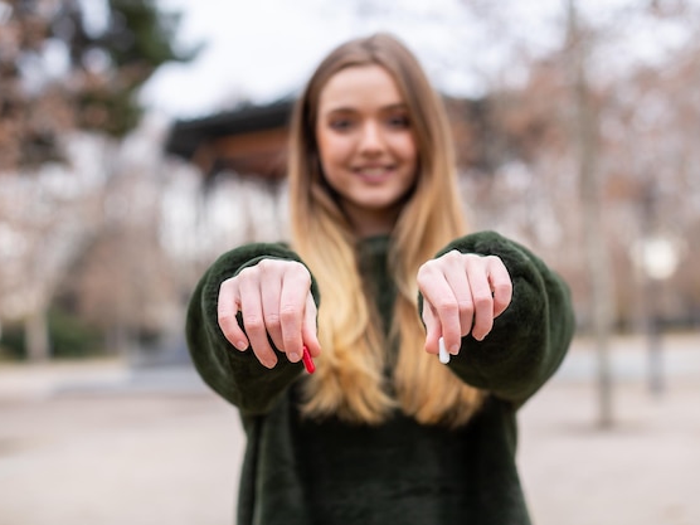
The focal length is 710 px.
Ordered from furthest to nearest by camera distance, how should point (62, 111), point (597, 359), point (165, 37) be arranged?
point (165, 37) > point (62, 111) > point (597, 359)

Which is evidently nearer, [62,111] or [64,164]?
[62,111]

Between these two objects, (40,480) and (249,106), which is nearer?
(40,480)

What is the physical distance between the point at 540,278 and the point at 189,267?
31924 mm

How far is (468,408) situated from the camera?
4.57 ft

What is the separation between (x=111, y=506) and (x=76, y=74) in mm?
8553

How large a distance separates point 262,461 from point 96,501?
5.43m

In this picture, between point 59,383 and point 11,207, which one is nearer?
point 11,207

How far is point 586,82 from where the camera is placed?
29.2ft

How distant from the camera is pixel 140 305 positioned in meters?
35.7

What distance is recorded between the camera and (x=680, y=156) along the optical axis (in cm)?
1640

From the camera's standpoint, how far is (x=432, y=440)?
1423 millimetres

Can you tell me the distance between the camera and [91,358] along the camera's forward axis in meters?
35.1

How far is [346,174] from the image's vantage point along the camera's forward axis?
160cm

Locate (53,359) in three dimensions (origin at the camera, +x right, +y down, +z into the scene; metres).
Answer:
(-14.13, 4.62, 34.11)

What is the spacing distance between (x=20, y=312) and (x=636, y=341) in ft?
93.5

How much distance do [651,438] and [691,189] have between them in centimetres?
1538

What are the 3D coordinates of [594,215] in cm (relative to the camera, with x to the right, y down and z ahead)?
(319, -61, 913)

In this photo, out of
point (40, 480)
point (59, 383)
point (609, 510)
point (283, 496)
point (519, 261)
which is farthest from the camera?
point (59, 383)

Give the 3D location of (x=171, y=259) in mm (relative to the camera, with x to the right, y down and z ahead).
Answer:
(-8946, -127, 35798)

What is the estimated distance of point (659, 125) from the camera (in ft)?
37.2

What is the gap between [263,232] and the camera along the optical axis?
22074 mm

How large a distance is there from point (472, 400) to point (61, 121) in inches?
428
